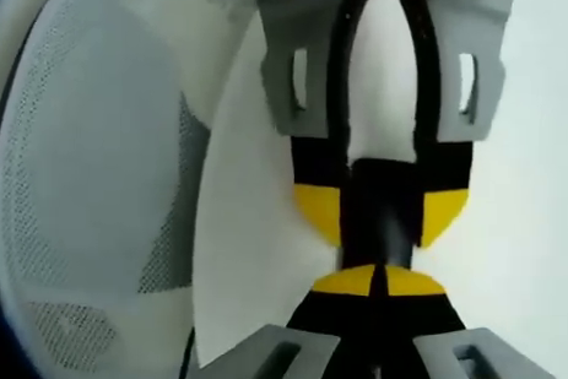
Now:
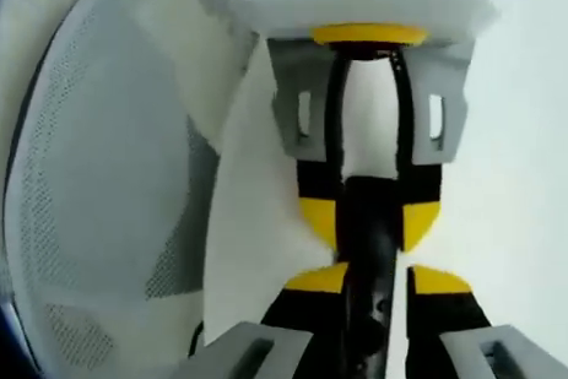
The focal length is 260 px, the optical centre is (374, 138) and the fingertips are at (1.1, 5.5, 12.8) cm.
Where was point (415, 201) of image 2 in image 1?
[438, 188]
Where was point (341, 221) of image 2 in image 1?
[346, 213]
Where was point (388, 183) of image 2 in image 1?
[404, 166]
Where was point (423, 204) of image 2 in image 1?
[449, 191]
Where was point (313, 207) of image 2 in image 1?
[312, 198]
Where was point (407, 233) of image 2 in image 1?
[427, 226]
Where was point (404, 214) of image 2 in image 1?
[424, 203]
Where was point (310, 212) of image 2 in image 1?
[310, 205]
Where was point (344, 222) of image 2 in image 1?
[349, 214]
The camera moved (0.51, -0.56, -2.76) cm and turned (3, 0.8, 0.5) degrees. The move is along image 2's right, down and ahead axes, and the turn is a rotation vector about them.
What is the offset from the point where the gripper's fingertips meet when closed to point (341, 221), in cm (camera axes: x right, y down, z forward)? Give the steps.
In image 1: (346, 213)
Lens distortion: small
Without the rotation = (346, 213) rotated by (-3, -0.8, -0.5) degrees = (343, 228)
Shift in y = 228 - 221 = 7 px, too small to triangulate
Depth by eye ≈ 14.9 cm
Right of the camera ≈ -2.0 cm
Down from the camera ≈ 4.9 cm
From the fingertips = (right, down, depth) - fingertips = (-2.0, 4.9, 14.9) - (1.1, 5.5, 12.8) = (-3.1, -0.6, 2.1) cm
Between the fingers? no
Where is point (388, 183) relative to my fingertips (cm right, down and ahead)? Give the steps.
In image 1: (404, 166)
Lens distortion: small
Without the rotation = (404, 166) rotated by (-3, -0.8, -0.5) degrees = (401, 180)
Shift in x = 401 - 388 = 13 px
Pixels from centre = 401 - 374 = 27 px
Depth = (focal length × move right - pixels from centre × move ahead) / shift = (260 × 0.51 - 27 × (-2.76)) / 13 = (132.6 - (-74.52)) / 13 = 207.12 / 13 = 15.9 cm
Right of the camera = (x - centre x) × depth / focal length = (388 - 374) × 15.9 / 260 = 0.9 cm
Down from the camera = (y - centre y) × depth / focal length = (183 - 138) × 15.9 / 260 = 2.8 cm
From the fingertips = (right, down, depth) - fingertips = (0.9, 2.8, 15.9) - (1.1, 5.5, 12.8) = (-0.2, -2.7, 3.1) cm
Between the fingers? no
